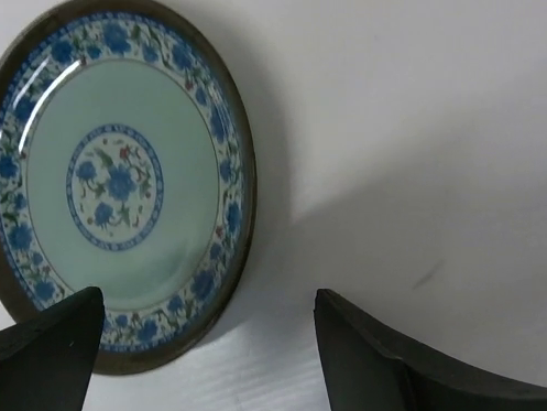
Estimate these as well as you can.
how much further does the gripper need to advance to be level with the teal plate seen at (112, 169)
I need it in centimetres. Roughly 6.3 cm.
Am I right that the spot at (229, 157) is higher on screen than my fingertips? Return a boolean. True.
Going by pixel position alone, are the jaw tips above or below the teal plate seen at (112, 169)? Below.
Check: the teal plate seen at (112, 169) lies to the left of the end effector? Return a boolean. true
